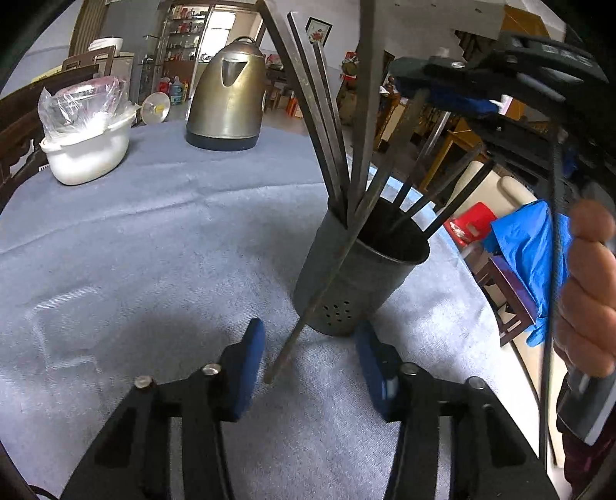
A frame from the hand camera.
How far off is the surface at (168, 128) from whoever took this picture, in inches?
Estimated at 16.3 in.
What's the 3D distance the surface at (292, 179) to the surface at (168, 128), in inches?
Roughly 13.8 in.
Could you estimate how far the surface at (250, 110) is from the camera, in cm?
Close to 35.8 cm.
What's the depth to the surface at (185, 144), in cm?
Its depth is about 37.2 cm.
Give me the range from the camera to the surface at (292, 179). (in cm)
Maybe 37.5 cm.
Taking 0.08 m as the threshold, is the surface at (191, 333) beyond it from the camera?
Yes.
